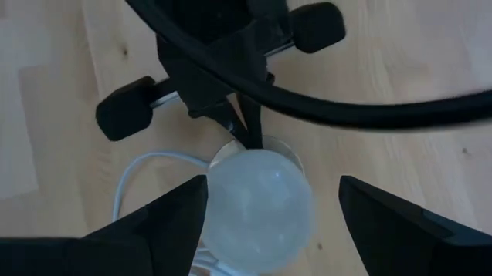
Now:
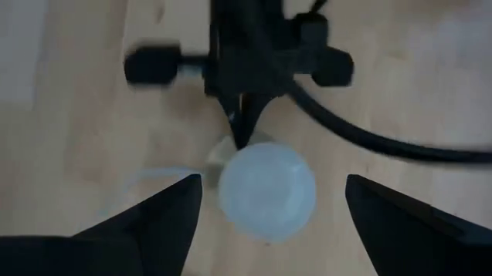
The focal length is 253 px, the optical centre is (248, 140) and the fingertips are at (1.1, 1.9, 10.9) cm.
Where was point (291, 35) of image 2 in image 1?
[239, 10]
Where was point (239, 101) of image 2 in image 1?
[234, 105]
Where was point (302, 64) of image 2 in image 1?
[266, 39]
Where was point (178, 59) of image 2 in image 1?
[150, 96]
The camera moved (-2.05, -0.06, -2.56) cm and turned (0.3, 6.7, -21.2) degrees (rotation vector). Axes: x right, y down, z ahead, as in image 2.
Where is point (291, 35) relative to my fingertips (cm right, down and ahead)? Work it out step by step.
Match in image 1: (239, 10)
Lens distortion: small
Corrected for the turn = (239, 10) rotated by (-0.3, -6.7, 21.2) degrees = (257, 12)
Parallax in x = 257 - 291 = -34 px
Pixels from centre = 257 - 248 = 9 px
Depth = (focal length * move right - pixels from centre * move ahead) / parallax = (253 * (-2.05) - 9 * (-2.56)) / (-34) = (-518.65 - (-23.04)) / (-34) = -495.61 / (-34) = 14.6 cm
Right of the camera = (x - centre x) * depth / focal length = (291 - 248) * 14.6 / 253 = 2.5 cm
Down from the camera = (y - centre y) * depth / focal length = (35 - 140) * 14.6 / 253 = -6.1 cm
From the fingertips = (right, down, depth) - fingertips = (2.5, -6.1, 14.6) - (1.1, 1.9, 10.9) = (1.4, -8.0, 3.7) cm
If I closed now, would that point be between the fingertips? no
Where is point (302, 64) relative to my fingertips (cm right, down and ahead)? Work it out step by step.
Match in image 1: (266, 39)
Lens distortion: small
Corrected for the turn = (266, 39) rotated by (-0.3, -6.7, 21.2) degrees = (272, 49)
Parallax in x = 272 - 302 = -30 px
Pixels from centre = 272 - 248 = 24 px
Depth = (focal length * move right - pixels from centre * move ahead) / parallax = (253 * (-2.05) - 24 * (-2.56)) / (-30) = (-518.65 - (-61.44)) / (-30) = -457.21 / (-30) = 15.2 cm
Right of the camera = (x - centre x) * depth / focal length = (302 - 248) * 15.2 / 253 = 3.2 cm
Down from the camera = (y - centre y) * depth / focal length = (64 - 140) * 15.2 / 253 = -4.6 cm
From the fingertips = (right, down, depth) - fingertips = (3.2, -4.6, 15.2) - (1.1, 1.9, 10.9) = (2.1, -6.5, 4.3) cm
If I closed now, would that point be between the fingertips? no
